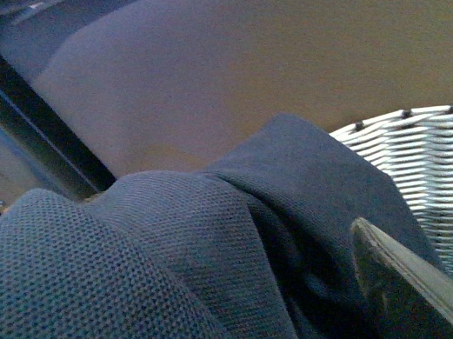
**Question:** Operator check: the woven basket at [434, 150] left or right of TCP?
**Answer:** Right

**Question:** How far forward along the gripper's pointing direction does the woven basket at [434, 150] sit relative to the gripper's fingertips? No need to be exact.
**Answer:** 18 cm

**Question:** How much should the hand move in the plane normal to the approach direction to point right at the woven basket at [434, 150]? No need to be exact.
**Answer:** Right by 18 cm, then down by 8 cm

